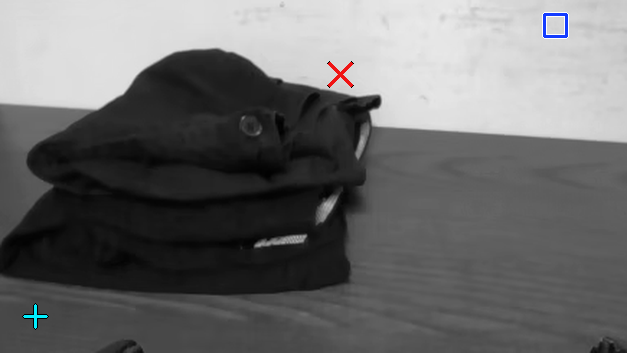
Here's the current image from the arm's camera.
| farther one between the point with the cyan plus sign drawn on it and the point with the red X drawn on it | The point with the red X drawn on it. |
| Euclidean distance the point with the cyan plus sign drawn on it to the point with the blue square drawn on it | 23 in. |
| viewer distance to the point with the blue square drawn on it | 21 in. |
